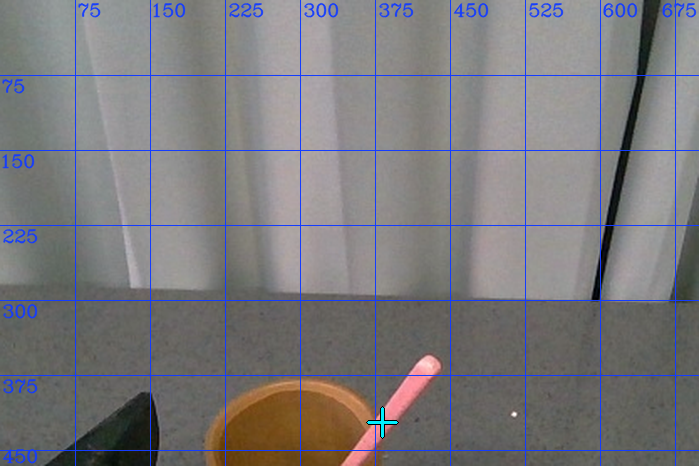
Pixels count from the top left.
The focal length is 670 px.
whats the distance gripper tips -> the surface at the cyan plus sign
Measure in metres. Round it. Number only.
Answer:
0.16
